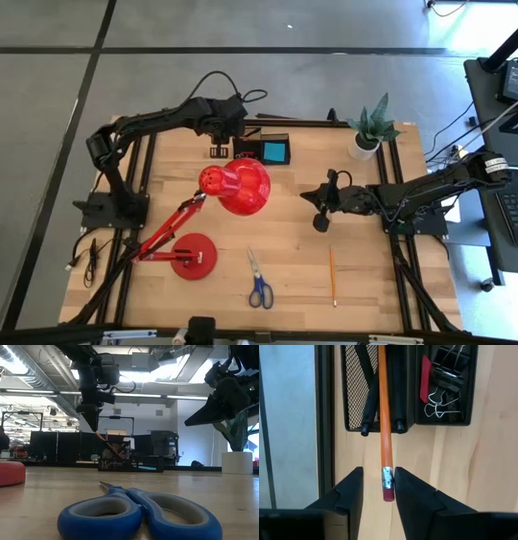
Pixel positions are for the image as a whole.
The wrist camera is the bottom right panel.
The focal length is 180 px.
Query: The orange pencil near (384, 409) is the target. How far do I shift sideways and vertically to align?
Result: 0.004 meters to the right, then 0.037 meters up
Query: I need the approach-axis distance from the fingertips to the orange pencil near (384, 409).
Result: 0.022 meters
